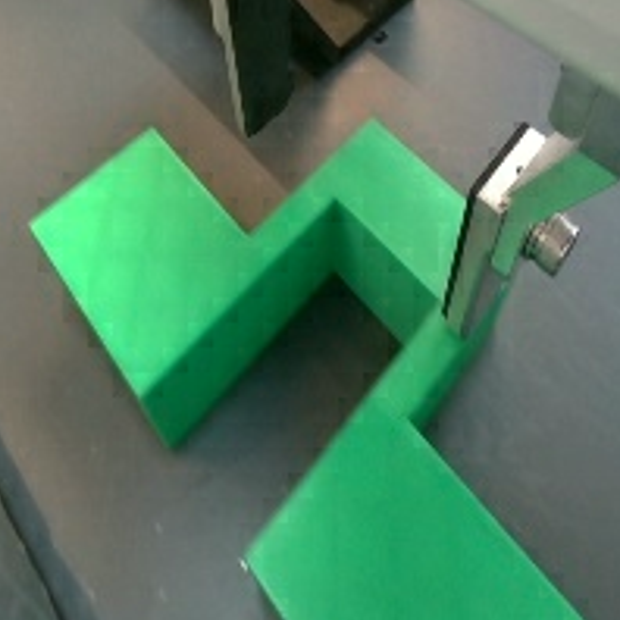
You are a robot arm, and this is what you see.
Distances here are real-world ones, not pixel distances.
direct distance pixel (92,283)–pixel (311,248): 65 mm
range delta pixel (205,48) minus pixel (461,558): 122 mm
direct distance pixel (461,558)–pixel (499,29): 199 mm
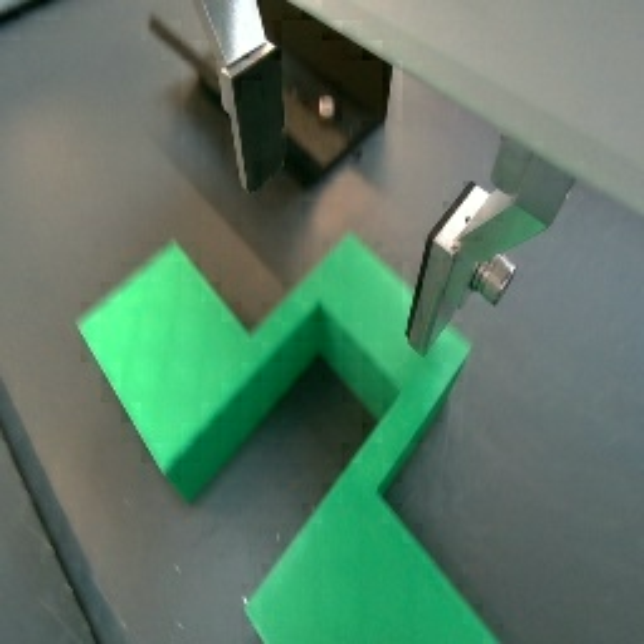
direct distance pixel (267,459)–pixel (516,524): 97 mm
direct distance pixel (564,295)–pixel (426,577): 137 mm
